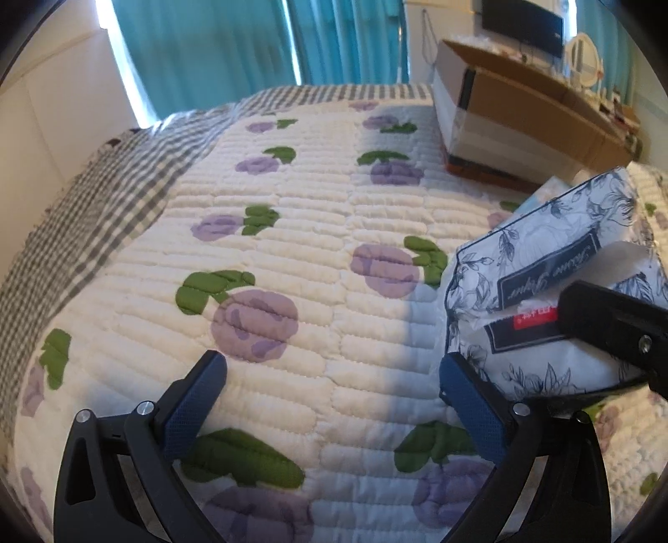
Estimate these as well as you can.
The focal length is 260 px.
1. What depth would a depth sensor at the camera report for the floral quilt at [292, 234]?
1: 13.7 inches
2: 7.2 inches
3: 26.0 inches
2
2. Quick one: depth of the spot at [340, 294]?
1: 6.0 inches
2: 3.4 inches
1
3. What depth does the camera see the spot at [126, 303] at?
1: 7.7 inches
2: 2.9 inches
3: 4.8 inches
3
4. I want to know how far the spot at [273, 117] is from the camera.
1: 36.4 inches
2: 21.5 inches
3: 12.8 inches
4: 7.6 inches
3
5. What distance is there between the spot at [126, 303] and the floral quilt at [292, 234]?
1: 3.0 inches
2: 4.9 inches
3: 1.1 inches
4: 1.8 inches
2
